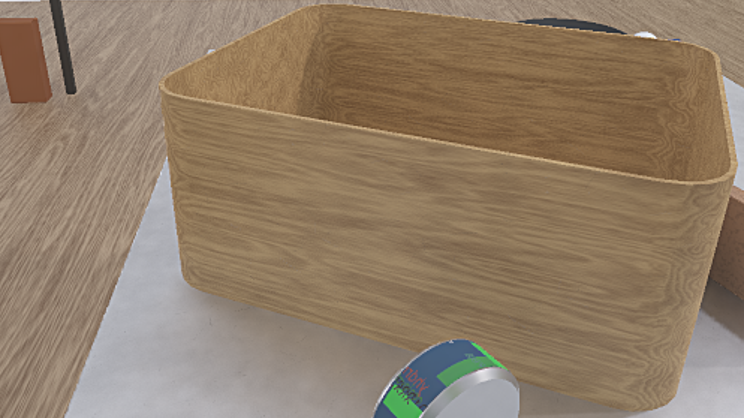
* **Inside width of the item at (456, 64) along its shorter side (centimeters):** 29 cm
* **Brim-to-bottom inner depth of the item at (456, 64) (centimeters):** 16 cm
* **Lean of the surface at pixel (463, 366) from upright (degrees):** 86°
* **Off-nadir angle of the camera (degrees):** 60°
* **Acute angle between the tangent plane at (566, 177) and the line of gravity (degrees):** 0°
